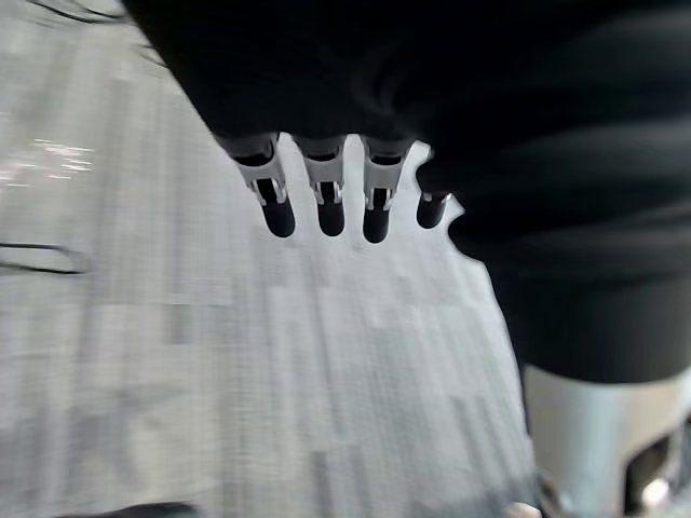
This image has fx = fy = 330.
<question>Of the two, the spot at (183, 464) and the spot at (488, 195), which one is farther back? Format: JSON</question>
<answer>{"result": "spot at (183, 464)"}</answer>
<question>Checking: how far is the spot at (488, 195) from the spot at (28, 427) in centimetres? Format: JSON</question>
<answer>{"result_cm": 65.4}</answer>
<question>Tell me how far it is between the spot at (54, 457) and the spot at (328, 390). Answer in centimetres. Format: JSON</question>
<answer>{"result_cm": 39.9}</answer>
